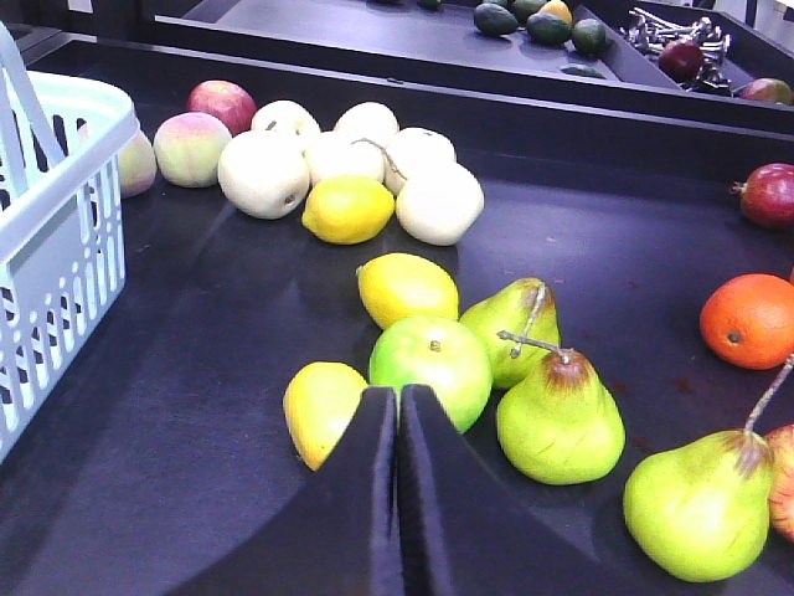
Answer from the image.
(1) what in-plane offset gets the end effector aligned with the basket at pixel (65, 124) in the wrist cam view
In centimeters, please. Round it.
Solution: 23 cm left and 2 cm up
(2) What's the depth of the basket at pixel (65, 124) in this frame? In centimeters, please. Round it.
Solution: 44 cm
